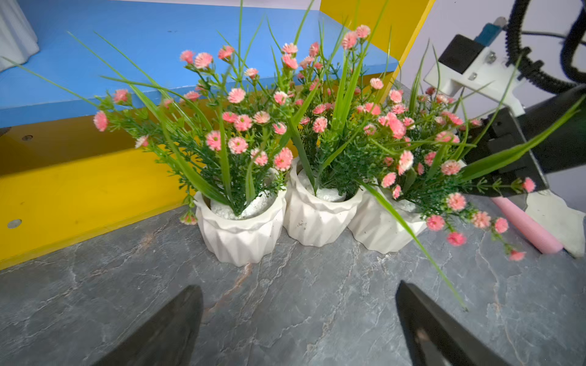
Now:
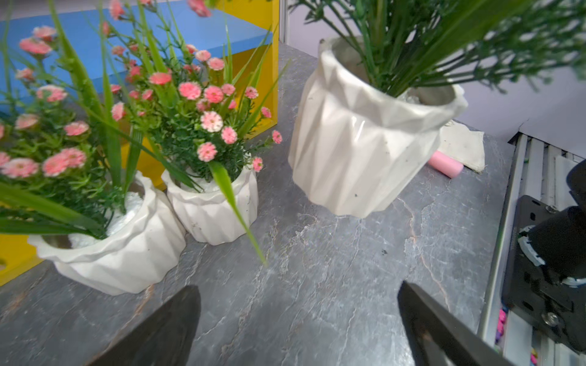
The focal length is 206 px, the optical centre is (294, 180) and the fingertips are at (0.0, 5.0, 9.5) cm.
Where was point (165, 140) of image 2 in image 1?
[335, 154]
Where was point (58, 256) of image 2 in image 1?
[217, 222]
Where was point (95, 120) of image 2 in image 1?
[288, 123]
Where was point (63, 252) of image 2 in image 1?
[222, 220]
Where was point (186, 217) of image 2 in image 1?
[298, 215]
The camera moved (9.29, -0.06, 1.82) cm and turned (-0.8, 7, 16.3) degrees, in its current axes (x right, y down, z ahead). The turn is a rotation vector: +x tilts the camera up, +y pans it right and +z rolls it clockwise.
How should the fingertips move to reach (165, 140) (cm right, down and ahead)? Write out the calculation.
In image 1: (335, 154)
Lens distortion: small
With the camera's turn undone = (335, 154) rotated by (0.8, -7, -16.3) degrees = (301, 145)
Disparity in x = 301 - 165 = 136 px
Pixels from centre = 301 - 294 = 7 px
Depth = (focal length × move right - pixels from centre × move ahead) / disparity = (206 × 9.29 - 7 × 1.82) / 136 = (1913.74 - 12.74) / 136 = 1901 / 136 = 14.0 cm
Right of the camera = (x - centre x) × depth / focal length = (165 - 294) × 14.0 / 206 = -8.8 cm
Down from the camera = (y - centre y) × depth / focal length = (140 - 180) × 14.0 / 206 = -2.7 cm
From the fingertips = (right, down, depth) - fingertips = (-8.8, -2.7, 14.0) - (0.0, 5.0, 9.5) = (-8.8, -7.7, 4.5) cm
If I closed now, would that point be between the fingertips? no
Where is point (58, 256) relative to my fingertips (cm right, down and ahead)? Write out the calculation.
In image 1: (217, 222)
Lens distortion: small
With the camera's turn undone = (217, 222) rotated by (0.8, -7, -16.3) degrees = (203, 246)
Disparity in x = 203 - 58 = 145 px
Pixels from centre = 203 - 294 = -91 px
Depth = (focal length × move right - pixels from centre × move ahead) / disparity = (206 × 9.29 - (-91) × 1.82) / 145 = (1913.74 - (-165.62)) / 145 = 2079.36 / 145 = 14.3 cm
Right of the camera ≈ -16.5 cm
Down from the camera ≈ 5.0 cm
From the fingertips = (right, down, depth) - fingertips = (-16.5, 5.0, 14.3) - (0.0, 5.0, 9.5) = (-16.5, 0.0, 4.8) cm
If I closed now, would that point be between the fingertips? no
